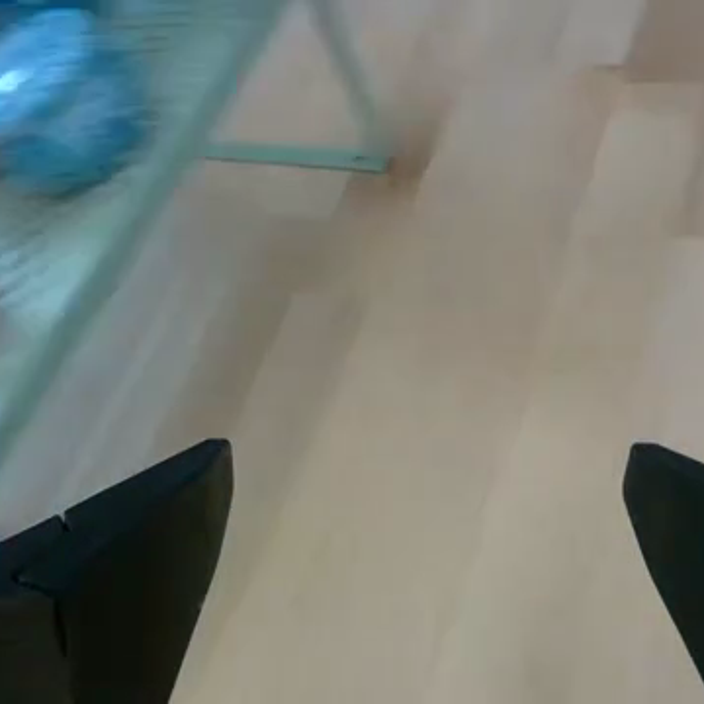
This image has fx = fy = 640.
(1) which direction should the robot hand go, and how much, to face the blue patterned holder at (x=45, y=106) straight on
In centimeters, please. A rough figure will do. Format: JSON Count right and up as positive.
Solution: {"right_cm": -12, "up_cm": 6}
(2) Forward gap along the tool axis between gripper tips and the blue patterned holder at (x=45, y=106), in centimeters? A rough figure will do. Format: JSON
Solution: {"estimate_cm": 13}
